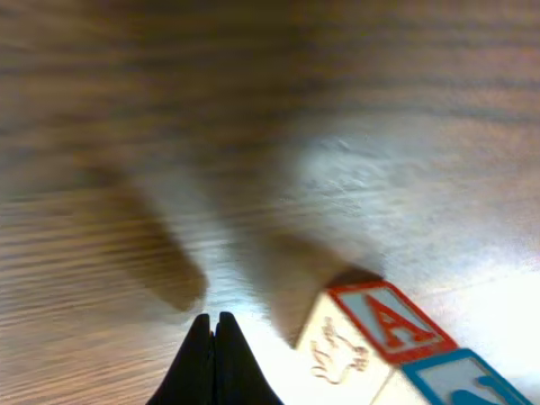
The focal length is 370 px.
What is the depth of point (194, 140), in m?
0.075
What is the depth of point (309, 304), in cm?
11.8
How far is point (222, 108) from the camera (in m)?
0.074
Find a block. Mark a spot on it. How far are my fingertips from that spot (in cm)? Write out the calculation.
Where the fingertips would meet: at (214, 332), depth ≈ 9.5 cm
Block: at (368, 331), depth ≈ 10.0 cm
Forward = object depth − fingertip depth = 10.0 − 9.5 = 0.5 cm
Right of the fingertips ≈ 4.2 cm
Down from the fingertips ≈ 0.1 cm
Straight-line distance = √(forward² + right² + down²) = √(0.5² + 4.2² + 0.1²) = 4.2 cm
